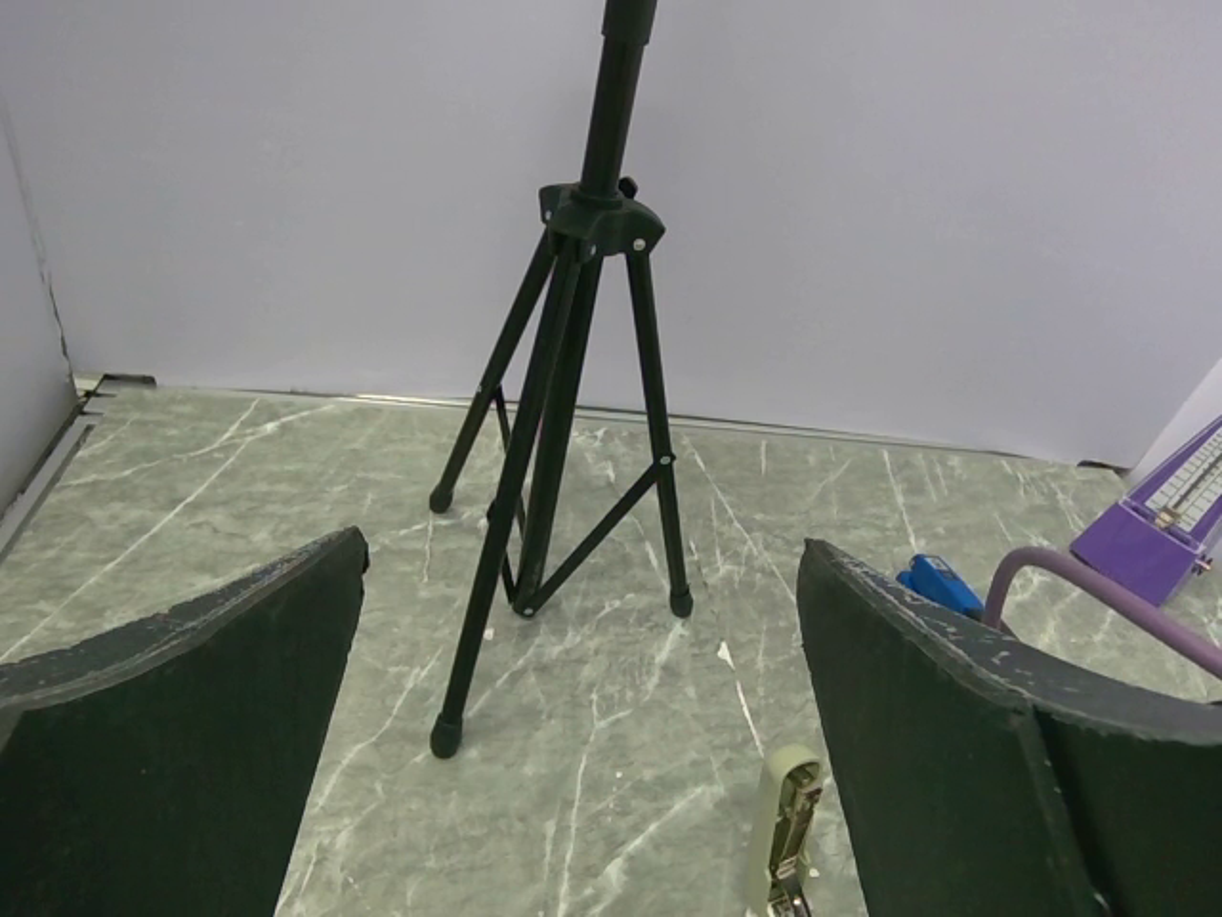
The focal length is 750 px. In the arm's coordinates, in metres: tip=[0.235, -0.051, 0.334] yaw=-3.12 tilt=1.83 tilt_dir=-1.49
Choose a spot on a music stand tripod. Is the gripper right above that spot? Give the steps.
Music stand tripod: pixel (596, 220)
Where the gripper would land: below the picture
Offset right in the picture: about -0.002 m
Offset up in the picture: about 0.252 m
Picture right, in the arm's axes = (cos(yaw), sin(yaw)) = (cos(-3.12), sin(-3.12)) = (-1.000, -0.022)
Picture up, in the arm's axes = (-sin(yaw), cos(yaw)) = (0.022, -1.000)
Move = offset right * picture right + offset up * picture up = -0.002 * (-1.000, -0.022) + 0.252 * (0.022, -1.000) = (0.008, -0.252) m
New position = tip + move = (0.235, -0.051) + (0.008, -0.252) = (0.243, -0.303) m
Distance to move = sqrt(0.008^2 + (-0.252)^2) = 0.252 m
Lined up (within 0.02 m)? 0.252 >= 0.02, so no
